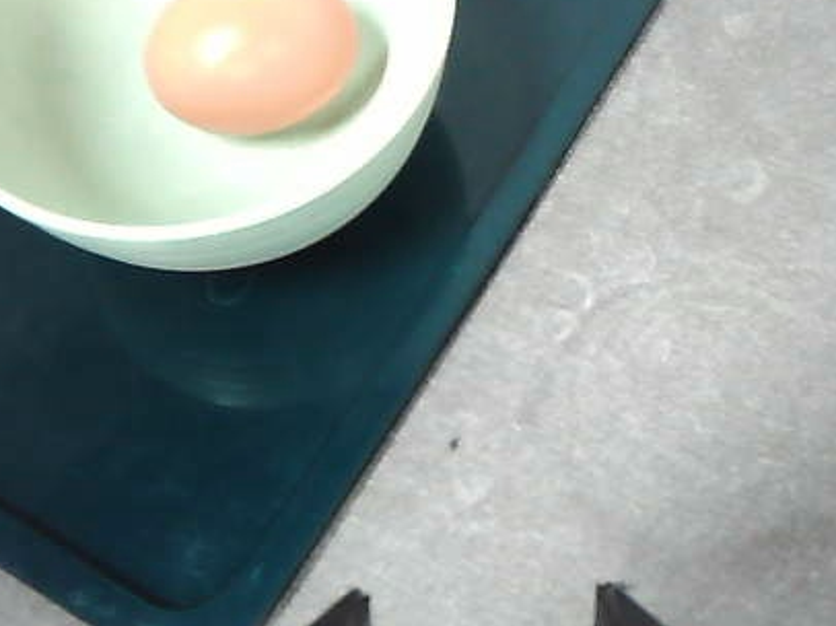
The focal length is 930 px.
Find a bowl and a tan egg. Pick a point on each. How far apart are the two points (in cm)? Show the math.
Bowl: at (31, 132), depth ~ 25.3 cm
Tan egg: at (250, 48), depth ~ 24.6 cm
Gap in the image plane ~ 6.4 cm
Depth gap = 25.3 - 24.6 = 0.7 cm
Straight-line distance = sqrt(gap in the image plane**2 + depth gap**2) = sqrt(6.4**2 + 0.7**2) = 6.4 cm
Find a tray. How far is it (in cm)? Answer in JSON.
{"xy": [52, 439], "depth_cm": 25.3}
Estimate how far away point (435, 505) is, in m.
0.248
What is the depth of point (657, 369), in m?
0.259
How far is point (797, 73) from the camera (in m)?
0.289
